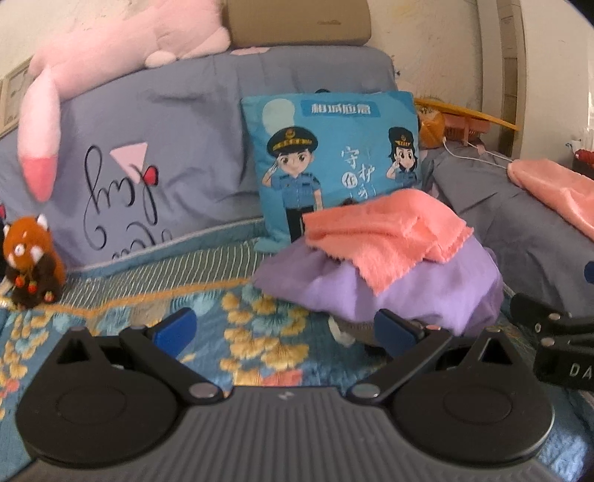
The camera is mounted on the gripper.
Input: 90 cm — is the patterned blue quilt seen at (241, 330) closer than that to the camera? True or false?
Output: True
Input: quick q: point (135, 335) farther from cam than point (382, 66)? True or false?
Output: False
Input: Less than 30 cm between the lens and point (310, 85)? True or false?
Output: False
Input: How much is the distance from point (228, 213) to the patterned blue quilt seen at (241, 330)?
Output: 31.1 cm
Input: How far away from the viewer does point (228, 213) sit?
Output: 62.9 cm
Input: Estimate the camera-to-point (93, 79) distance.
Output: 47.8 cm
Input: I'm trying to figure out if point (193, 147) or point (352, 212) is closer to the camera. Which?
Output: Point (352, 212)
